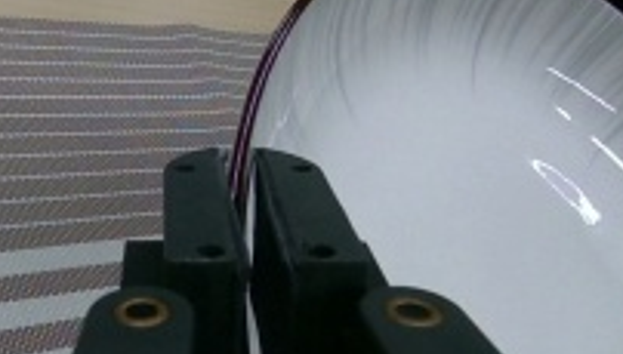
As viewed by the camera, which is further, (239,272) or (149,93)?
(149,93)

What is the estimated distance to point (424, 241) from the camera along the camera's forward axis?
17.7cm

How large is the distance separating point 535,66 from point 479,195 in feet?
0.14

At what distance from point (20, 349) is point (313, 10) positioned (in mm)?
167

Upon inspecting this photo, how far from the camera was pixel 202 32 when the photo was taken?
0.42 metres

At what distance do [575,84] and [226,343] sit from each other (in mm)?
163

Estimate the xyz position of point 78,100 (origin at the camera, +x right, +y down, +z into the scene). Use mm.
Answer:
(-120, -40, 330)

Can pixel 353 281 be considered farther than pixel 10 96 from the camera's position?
No

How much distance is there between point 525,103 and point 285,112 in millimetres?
85

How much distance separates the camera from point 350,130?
17.0cm

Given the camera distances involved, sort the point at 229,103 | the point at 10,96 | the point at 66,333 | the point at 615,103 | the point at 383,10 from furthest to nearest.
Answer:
1. the point at 229,103
2. the point at 10,96
3. the point at 66,333
4. the point at 615,103
5. the point at 383,10

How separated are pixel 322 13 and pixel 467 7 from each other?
5.1 centimetres

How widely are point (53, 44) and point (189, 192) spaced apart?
29.3 centimetres

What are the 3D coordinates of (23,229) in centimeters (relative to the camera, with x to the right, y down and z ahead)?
(-12.0, 2.2, 26.5)

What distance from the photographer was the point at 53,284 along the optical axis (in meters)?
0.26

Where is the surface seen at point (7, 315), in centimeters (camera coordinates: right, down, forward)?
(-11.4, 5.3, 23.8)

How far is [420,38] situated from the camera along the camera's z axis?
0.605 feet

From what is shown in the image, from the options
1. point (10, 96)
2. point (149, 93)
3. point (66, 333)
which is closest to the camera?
point (66, 333)

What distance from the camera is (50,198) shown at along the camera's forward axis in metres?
0.28

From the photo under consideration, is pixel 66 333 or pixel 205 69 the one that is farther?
pixel 205 69

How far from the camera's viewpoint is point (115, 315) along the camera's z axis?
0.219ft

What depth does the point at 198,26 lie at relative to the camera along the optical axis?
427mm

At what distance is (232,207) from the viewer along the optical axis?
0.09 metres
